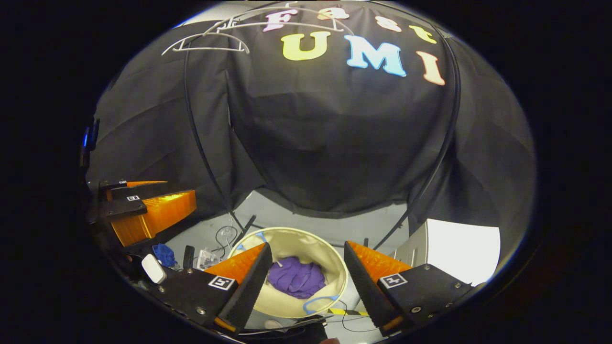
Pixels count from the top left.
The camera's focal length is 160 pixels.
Pixel [279, 152] appears at a camera distance of 87.2 centimeters.
The actual distance between pixel [279, 152] and pixel [269, 82] is close to 48.5 centimeters.
Of pixel [243, 201] and pixel [297, 160], the shallower in depth is pixel [297, 160].
Measured from the camera, pixel [399, 162] is 84.8 centimeters away.
The depth of pixel [318, 140] is 78.5 centimeters.
As the crow flies, pixel [318, 140] to pixel [399, 162] is 54.7 centimeters.
The picture puts pixel [269, 82] at a depth of 70.4 centimeters.
